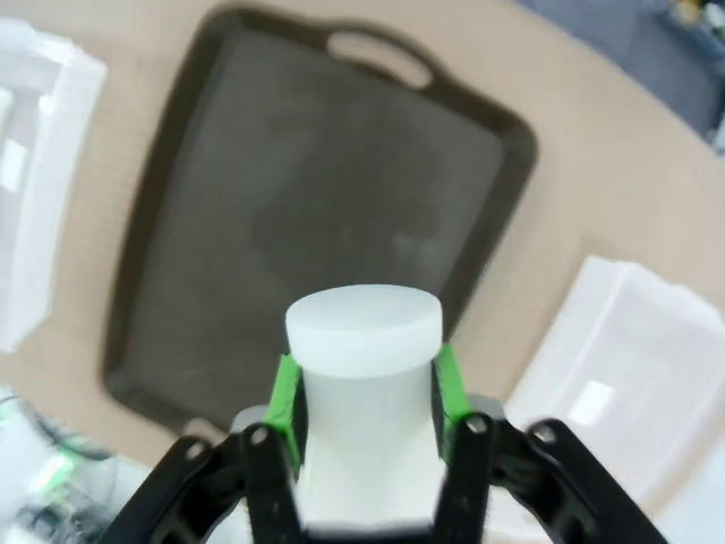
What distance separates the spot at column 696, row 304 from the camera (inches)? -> 11.3 in
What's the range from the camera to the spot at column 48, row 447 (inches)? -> 21.3 in
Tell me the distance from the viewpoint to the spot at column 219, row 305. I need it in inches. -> 13.7 in
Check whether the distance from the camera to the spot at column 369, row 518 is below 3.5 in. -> no
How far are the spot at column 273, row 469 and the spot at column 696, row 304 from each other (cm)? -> 38.2 cm
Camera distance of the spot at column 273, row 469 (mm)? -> 93 mm
